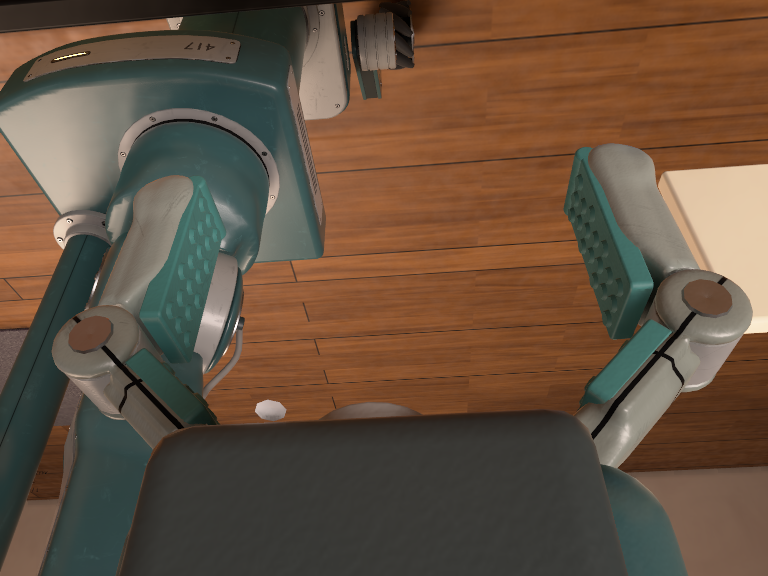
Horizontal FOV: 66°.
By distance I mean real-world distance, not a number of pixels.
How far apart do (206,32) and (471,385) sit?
228.1 centimetres

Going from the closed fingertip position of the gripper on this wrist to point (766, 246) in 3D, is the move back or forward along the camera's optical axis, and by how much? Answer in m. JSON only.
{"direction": "forward", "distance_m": 0.243}

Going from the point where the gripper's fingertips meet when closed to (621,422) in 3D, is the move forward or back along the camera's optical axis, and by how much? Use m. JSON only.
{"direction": "back", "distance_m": 0.041}

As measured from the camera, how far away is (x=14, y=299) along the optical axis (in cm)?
213.4

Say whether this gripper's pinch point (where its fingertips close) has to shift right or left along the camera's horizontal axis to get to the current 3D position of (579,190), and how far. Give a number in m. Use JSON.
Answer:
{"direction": "right", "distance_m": 0.036}

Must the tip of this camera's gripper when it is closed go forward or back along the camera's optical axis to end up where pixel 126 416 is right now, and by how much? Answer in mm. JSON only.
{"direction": "back", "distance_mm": 32}

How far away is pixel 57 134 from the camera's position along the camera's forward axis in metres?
0.587

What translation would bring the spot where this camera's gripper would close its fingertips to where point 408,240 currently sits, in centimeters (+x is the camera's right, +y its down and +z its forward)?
(7.9, -13.5, 180.9)

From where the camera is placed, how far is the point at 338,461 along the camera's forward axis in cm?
3.9

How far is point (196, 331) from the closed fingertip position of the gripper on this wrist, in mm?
46

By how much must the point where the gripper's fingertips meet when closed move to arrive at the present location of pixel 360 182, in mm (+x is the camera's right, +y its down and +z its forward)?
(-70, -289, 1614)

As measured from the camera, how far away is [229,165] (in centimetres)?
55.9

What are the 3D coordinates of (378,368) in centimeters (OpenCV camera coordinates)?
(-2.4, 34.7, 254.8)

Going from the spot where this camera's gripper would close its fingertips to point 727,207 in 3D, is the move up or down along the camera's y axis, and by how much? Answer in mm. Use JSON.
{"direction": "up", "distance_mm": 32}

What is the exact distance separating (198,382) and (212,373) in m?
2.204

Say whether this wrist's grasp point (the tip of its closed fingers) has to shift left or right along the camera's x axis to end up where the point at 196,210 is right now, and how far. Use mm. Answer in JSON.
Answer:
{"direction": "left", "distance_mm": 36}

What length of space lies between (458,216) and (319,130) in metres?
0.521

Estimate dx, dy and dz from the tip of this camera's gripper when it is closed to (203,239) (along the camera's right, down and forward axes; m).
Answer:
(-0.036, 0.011, -0.006)

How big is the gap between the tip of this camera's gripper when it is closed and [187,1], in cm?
30.6

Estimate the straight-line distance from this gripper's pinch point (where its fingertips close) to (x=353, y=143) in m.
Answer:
1.554
